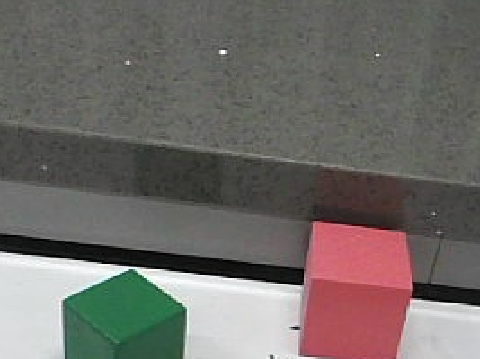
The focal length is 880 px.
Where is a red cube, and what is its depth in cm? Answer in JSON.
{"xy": [355, 289], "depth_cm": 50.3}
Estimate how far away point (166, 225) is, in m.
0.574
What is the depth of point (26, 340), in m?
0.514
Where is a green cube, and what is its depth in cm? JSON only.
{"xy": [123, 338], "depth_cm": 45.5}
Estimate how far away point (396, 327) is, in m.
0.519
